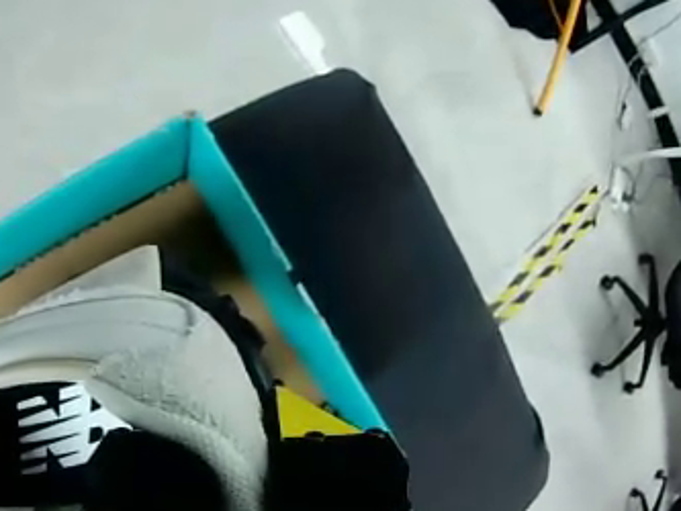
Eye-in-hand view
(1) Between the spot at x=369, y=113 and the spot at x=575, y=413, which is at greater depth?
Solution: The spot at x=575, y=413
(2) Compare the depth of the spot at x=585, y=307 and the spot at x=432, y=72; which is closer to the camera?
Solution: The spot at x=432, y=72
(3) what depth is the spot at x=318, y=93 at
[m] Round it.
Solution: 0.5 m
(4) Can you tell how far the spot at x=76, y=78 is from the camera (m)? Round it.
Solution: 1.0 m
